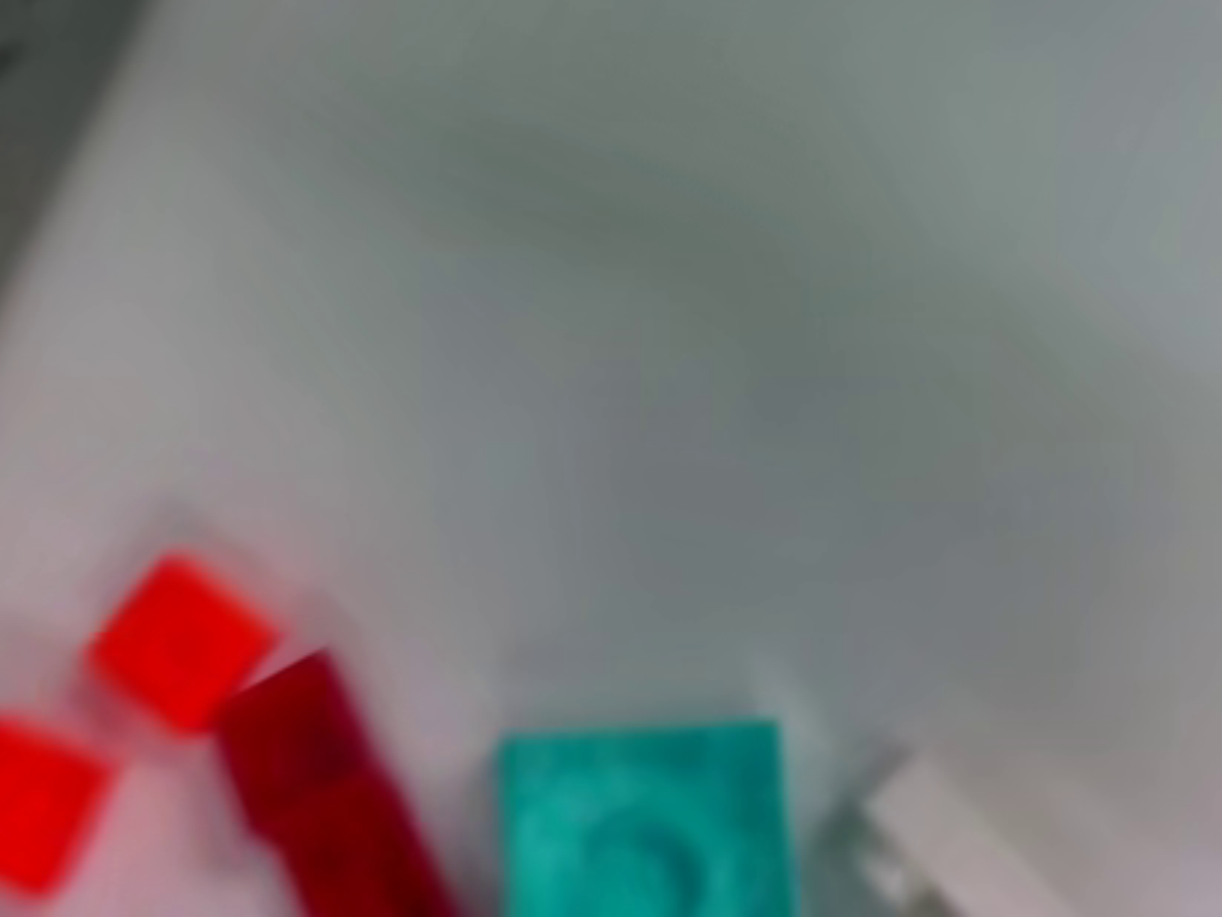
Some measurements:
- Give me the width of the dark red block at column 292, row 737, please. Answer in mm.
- around 16 millimetres
